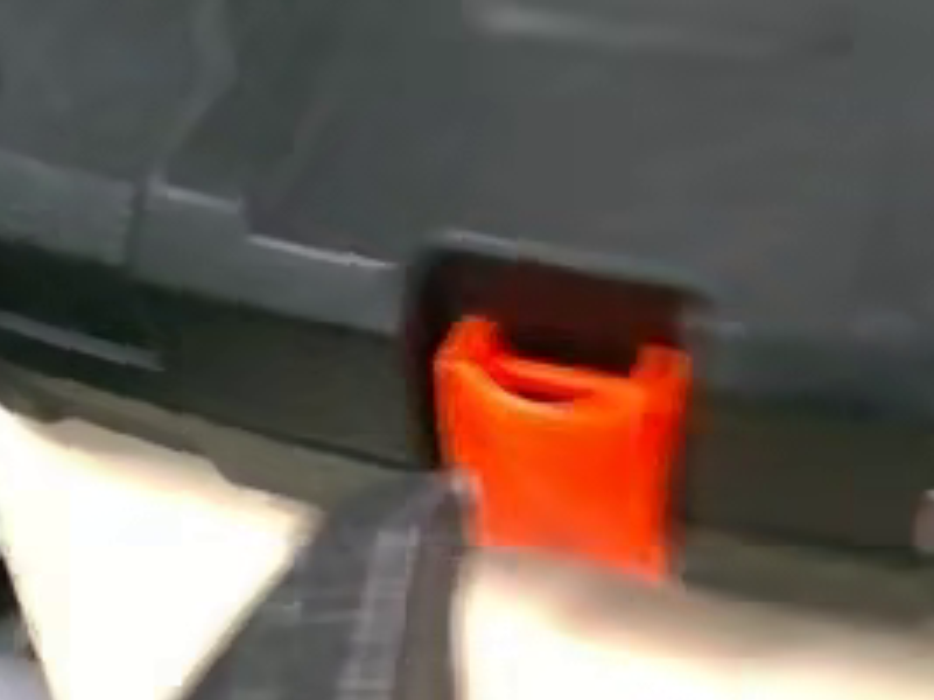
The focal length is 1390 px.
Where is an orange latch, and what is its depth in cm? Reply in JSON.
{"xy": [564, 453], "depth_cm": 16.8}
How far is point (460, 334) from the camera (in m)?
0.173
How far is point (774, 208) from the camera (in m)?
0.174
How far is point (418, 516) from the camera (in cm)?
9.3
